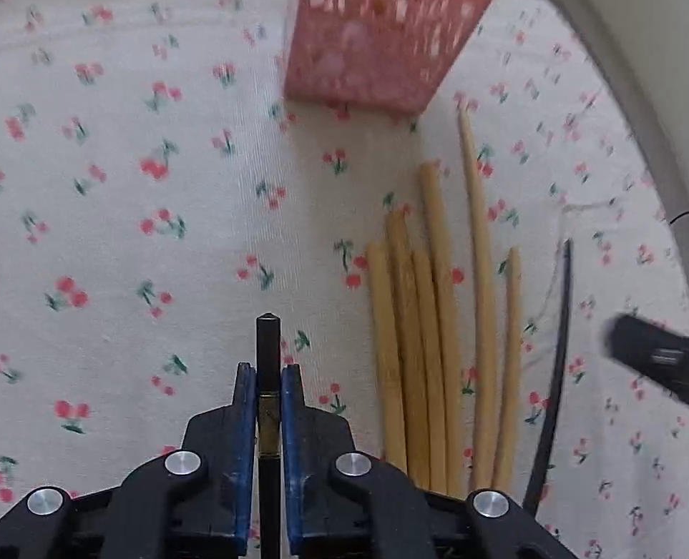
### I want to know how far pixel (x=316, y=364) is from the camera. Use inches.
6.4 in

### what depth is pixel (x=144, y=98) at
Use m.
0.173 m

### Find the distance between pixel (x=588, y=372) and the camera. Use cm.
19.5 cm

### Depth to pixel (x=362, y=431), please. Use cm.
15.9 cm

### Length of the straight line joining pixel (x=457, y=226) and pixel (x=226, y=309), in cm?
10.8 cm

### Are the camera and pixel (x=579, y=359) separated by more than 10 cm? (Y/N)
Y

